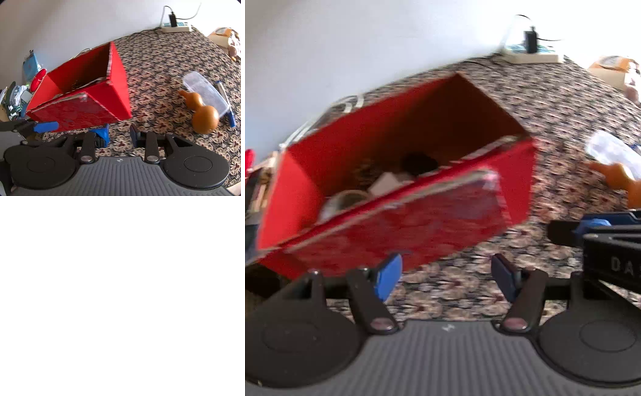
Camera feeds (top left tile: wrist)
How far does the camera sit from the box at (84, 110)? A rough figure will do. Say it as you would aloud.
twenty-three centimetres
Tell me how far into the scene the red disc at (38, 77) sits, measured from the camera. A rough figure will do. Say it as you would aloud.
sixty-five centimetres
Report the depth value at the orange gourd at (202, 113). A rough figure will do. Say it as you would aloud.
sixteen centimetres
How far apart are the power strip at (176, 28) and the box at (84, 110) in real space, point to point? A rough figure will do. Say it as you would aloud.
fifty-seven centimetres
